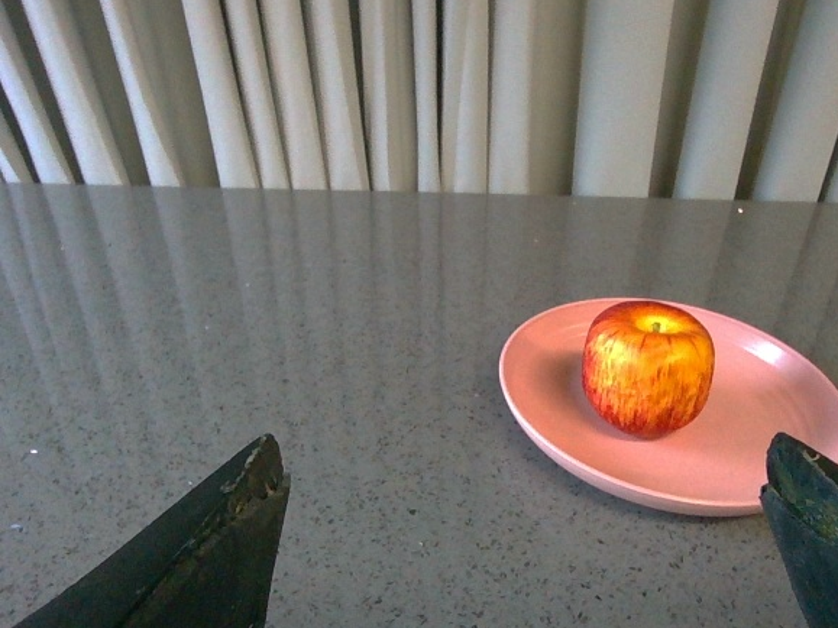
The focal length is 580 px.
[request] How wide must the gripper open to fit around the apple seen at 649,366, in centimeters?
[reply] 6.7 cm
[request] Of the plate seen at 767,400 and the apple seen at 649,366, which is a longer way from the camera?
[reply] the plate
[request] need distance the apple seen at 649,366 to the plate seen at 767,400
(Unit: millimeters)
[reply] 117 mm
